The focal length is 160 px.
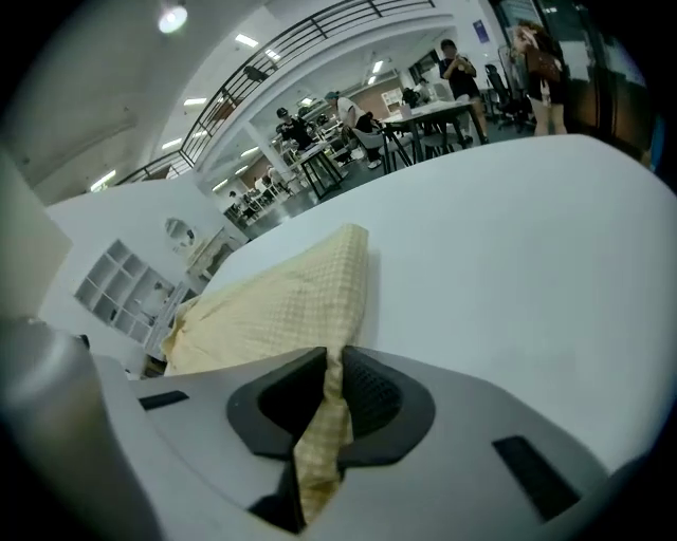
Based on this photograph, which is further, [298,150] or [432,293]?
[298,150]

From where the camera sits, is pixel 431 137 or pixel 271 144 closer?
pixel 431 137

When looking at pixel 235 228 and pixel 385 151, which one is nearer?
pixel 385 151

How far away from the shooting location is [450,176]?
0.180 metres

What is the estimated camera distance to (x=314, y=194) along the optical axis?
3288mm

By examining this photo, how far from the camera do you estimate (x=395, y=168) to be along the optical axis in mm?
2050

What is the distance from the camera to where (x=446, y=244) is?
4.89 inches

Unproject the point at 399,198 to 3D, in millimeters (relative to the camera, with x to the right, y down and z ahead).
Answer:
(89, -99, 207)

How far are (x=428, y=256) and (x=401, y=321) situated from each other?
0.063 metres

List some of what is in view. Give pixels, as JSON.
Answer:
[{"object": "checked cloth", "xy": [285, 296]}]

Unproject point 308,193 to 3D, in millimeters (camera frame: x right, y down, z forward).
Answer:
(-670, -1798, 3645)

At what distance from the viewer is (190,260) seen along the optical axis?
7.327ft

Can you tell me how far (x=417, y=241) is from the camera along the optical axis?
14.5cm

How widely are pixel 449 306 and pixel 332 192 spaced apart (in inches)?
117.24

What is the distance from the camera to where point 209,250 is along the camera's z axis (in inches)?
90.94

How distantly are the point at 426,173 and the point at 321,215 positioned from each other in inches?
7.81

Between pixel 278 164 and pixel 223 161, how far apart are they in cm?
260.5

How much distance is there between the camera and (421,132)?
4.376 ft
